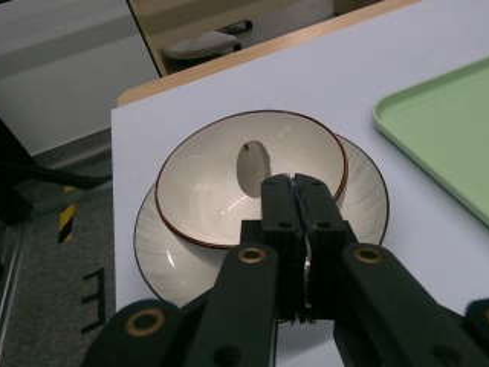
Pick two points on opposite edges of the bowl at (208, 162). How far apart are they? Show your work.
Physical size ≈ 11.5 cm
Edge pixels: (159, 214), (332, 133)
Apparent size = √((332 − 159)² + (214 − 133)²) = 191 px
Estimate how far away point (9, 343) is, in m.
0.91
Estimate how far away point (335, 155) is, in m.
0.20
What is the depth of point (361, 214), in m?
0.23
